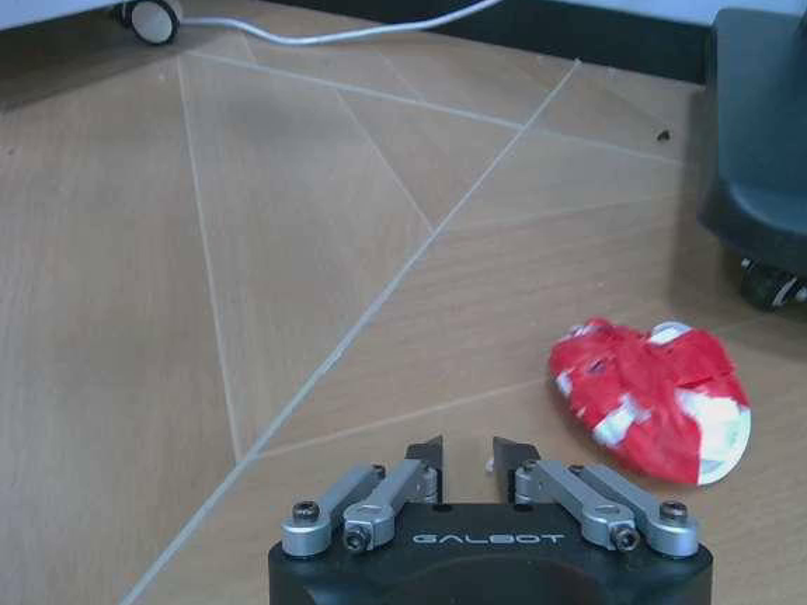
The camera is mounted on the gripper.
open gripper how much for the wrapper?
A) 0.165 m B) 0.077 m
B) 0.077 m
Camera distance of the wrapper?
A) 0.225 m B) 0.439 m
A) 0.225 m
